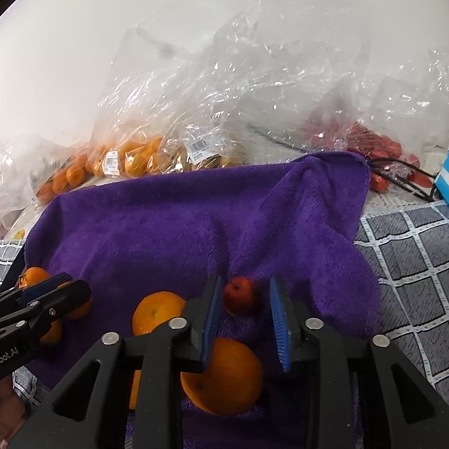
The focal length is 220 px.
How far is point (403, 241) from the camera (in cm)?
14.9
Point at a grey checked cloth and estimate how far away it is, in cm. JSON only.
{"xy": [429, 286], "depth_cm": 11.8}
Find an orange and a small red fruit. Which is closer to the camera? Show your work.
Orange: pixel (227, 380), depth: about 7.7 cm
Small red fruit: pixel (239, 294), depth: about 12.2 cm
Compare the depths: 7.7 < 12.2
Closer to the camera: orange
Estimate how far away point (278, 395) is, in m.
0.088
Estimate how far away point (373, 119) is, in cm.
23.3
